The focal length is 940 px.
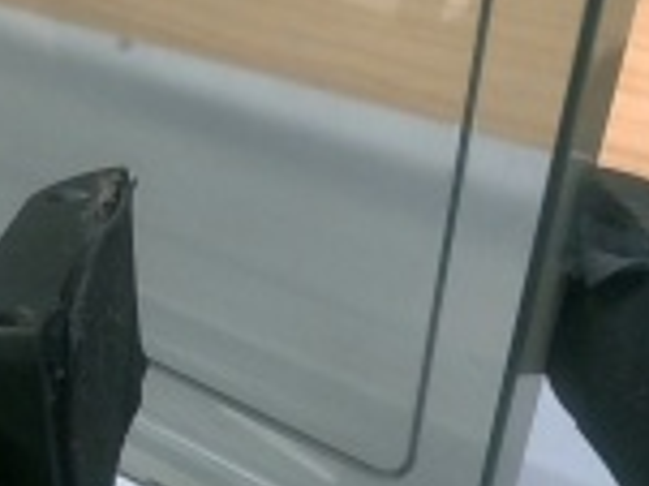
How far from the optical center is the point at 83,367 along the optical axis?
3.14 inches

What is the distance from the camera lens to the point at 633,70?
20.8 centimetres

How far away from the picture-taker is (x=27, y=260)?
8.6 centimetres

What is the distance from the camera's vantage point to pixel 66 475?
7.7 cm

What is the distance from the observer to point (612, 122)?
0.204 m

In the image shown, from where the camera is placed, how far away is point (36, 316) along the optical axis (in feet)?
0.250
